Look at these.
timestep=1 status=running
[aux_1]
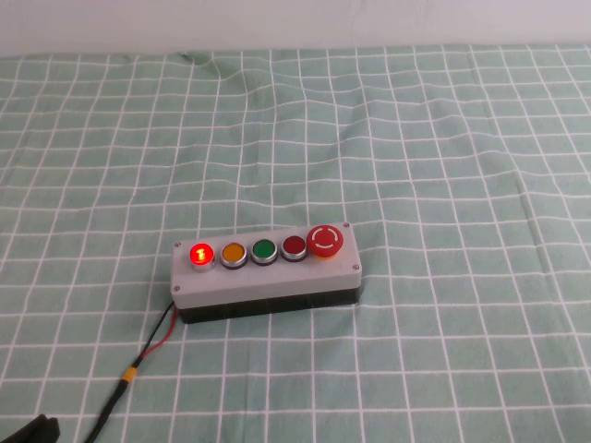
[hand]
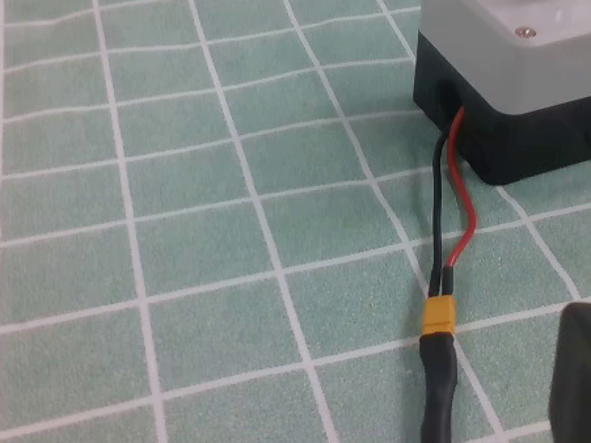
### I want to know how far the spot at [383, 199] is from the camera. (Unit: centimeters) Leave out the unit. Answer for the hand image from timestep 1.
30.7

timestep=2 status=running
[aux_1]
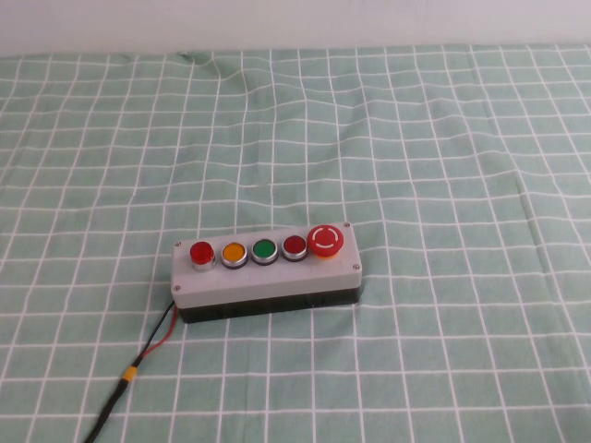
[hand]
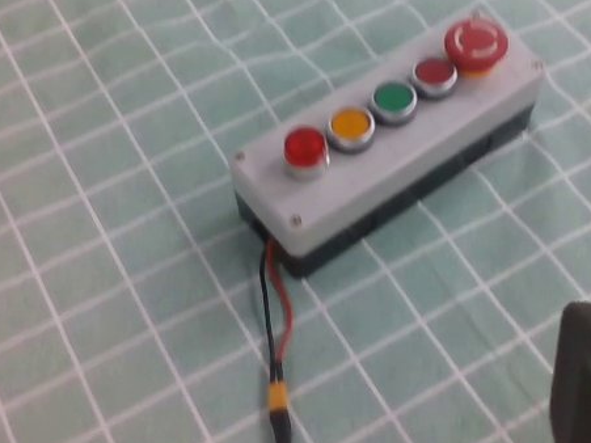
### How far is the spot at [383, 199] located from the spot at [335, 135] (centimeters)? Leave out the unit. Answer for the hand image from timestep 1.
4.4

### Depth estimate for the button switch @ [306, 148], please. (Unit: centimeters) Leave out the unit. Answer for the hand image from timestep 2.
45.2

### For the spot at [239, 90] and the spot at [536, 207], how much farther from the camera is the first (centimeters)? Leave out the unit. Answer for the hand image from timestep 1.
5.9

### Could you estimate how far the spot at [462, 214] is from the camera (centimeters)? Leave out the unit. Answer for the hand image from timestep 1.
30.0

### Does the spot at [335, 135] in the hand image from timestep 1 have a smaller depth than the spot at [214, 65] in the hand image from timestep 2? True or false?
True

